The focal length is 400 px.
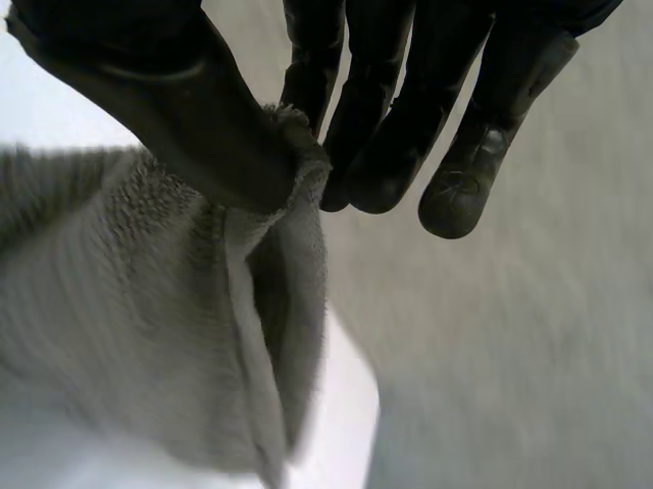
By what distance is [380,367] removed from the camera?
0.621 metres

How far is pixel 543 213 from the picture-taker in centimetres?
51.2

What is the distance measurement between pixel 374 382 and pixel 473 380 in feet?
0.478

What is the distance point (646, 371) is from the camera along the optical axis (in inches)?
20.49

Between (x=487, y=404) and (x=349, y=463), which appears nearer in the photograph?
(x=349, y=463)

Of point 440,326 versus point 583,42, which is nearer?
point 583,42

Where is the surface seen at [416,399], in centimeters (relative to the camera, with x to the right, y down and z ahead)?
(14.5, 24.5, 61.8)

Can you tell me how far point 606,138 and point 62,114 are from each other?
0.593 metres

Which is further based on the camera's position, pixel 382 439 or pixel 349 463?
pixel 382 439

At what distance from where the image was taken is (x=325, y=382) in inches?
20.25

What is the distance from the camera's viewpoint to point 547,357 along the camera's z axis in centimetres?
55.1

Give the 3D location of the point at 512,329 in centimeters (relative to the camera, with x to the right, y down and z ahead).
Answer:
(26.4, 12.3, 55.6)

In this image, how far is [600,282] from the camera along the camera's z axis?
512 millimetres

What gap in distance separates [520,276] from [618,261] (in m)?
0.115

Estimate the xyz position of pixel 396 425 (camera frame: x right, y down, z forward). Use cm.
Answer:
(11.7, 29.3, 63.5)

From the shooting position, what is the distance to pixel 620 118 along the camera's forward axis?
467 mm

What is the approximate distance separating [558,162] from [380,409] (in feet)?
1.439

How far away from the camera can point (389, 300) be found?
593 mm

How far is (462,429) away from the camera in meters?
0.608

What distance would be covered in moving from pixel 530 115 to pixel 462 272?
0.217 meters

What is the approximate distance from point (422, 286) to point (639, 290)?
267mm
